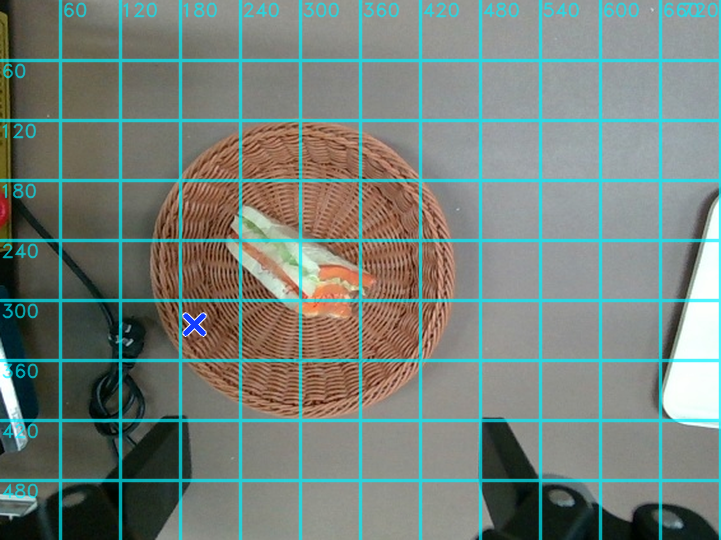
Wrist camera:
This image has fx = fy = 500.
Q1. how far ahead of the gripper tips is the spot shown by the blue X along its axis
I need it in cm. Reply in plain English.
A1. Still 33.3 centimetres.

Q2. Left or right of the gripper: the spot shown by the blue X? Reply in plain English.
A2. left

